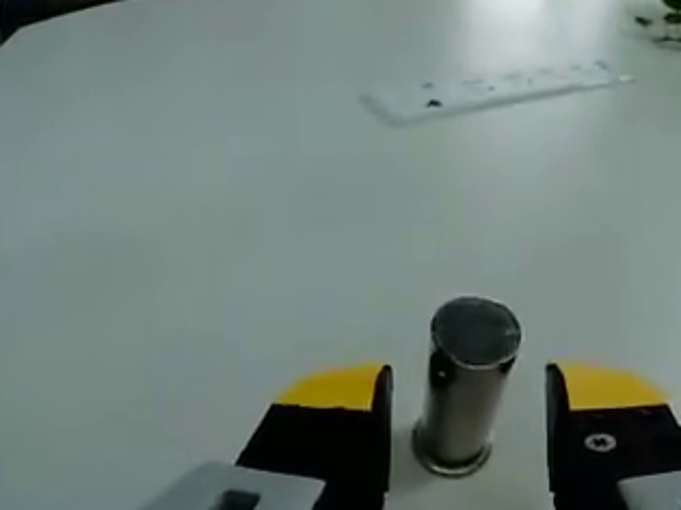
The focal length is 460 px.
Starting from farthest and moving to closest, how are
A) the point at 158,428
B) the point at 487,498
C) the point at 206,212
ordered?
the point at 206,212 → the point at 158,428 → the point at 487,498

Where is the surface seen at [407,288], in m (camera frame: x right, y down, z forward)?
(0.028, 0.014, 0.191)

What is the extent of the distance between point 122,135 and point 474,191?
24.3 cm

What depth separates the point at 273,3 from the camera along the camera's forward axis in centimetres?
56.3

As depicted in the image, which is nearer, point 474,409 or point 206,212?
point 474,409

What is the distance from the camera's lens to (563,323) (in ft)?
0.557

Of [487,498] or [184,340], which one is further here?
[184,340]

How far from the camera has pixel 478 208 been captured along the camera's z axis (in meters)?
0.227

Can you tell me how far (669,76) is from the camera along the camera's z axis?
14.83 inches

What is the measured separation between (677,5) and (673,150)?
1.281 ft

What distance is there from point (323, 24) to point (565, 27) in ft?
1.066

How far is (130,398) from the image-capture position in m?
0.155

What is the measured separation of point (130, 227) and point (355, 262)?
0.121m

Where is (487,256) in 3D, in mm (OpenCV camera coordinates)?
(67, 1, 202)

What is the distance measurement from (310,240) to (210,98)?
18.5 cm

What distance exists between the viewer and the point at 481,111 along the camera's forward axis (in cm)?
30.8

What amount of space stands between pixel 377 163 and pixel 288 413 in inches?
7.49

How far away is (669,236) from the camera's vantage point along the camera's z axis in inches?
7.81

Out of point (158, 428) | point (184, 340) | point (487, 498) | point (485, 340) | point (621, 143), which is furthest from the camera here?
point (621, 143)

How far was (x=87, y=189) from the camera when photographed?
0.250m

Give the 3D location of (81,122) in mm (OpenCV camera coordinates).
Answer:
(-214, -90, 314)

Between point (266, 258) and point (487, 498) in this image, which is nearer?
point (487, 498)

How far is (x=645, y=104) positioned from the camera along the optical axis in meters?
0.319
